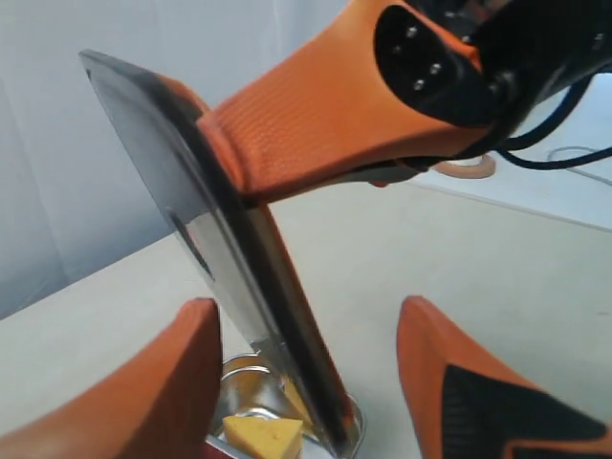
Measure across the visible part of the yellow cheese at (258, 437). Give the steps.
Physical size: about 6.7 cm
Opposite edges: (227, 437), (302, 437)
Size in the image = 302 - 227 = 75 px
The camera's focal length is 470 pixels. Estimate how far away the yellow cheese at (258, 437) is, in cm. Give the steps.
Distance from the camera = focal length * physical size / size in the image = 470 * 6.7 / 75 = 42.0 cm
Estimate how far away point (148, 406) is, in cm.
7.1
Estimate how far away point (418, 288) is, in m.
0.664
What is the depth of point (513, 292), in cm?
65.4
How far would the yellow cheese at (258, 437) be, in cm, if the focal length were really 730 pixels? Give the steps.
Distance from the camera = focal length * physical size / size in the image = 730 * 6.7 / 75 = 65.2 cm
